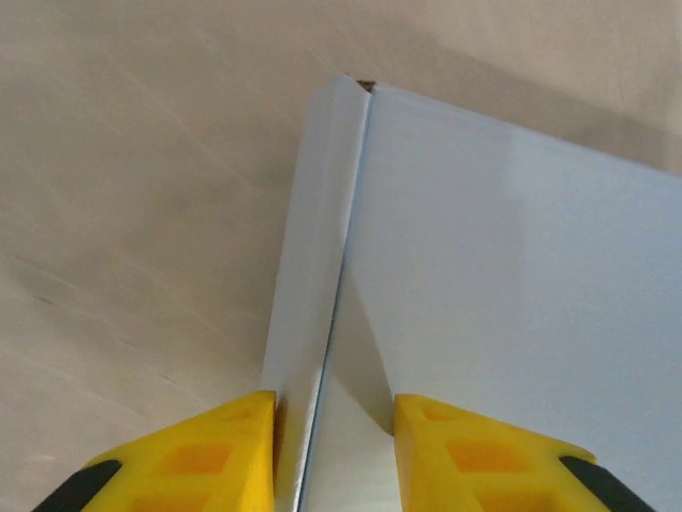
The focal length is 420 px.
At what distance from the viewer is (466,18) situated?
0.464 ft

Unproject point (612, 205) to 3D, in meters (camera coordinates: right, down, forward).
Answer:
(0.084, -0.016, 0.125)

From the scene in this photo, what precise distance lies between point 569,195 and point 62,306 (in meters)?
0.145

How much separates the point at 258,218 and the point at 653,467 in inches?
5.81

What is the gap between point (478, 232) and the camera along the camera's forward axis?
0.109 m

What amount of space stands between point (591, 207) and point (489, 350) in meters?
0.054

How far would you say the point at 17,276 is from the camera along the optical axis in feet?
0.356

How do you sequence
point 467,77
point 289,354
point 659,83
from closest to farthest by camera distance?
point 289,354 < point 467,77 < point 659,83

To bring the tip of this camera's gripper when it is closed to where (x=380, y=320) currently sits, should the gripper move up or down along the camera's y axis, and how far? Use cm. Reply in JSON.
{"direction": "up", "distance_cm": 2.0}

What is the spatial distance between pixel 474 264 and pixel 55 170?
0.112 meters

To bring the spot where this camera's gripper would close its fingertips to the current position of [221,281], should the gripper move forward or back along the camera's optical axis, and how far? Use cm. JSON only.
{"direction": "forward", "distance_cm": 3.3}

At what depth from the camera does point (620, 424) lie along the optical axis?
127 mm

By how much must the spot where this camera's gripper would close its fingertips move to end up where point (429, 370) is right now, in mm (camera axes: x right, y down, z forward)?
(23, -7, 11)

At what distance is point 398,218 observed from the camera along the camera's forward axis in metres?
0.102

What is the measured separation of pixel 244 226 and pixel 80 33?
0.212 feet

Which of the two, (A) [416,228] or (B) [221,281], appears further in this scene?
(B) [221,281]

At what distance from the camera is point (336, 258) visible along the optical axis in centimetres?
9.8

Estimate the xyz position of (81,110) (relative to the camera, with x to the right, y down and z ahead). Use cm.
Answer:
(-6.6, -3.9, 10.9)

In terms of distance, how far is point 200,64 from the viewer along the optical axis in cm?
11.7

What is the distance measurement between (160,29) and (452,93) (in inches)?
3.67

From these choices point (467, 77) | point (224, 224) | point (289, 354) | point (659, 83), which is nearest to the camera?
point (289, 354)

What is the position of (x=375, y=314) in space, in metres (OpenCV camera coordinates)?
(0.010, 0.013, 0.099)

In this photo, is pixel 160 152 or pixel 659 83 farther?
pixel 659 83

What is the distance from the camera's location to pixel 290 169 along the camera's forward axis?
0.128 m

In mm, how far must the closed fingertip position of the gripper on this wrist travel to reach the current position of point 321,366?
11

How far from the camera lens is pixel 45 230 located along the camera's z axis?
0.109 meters
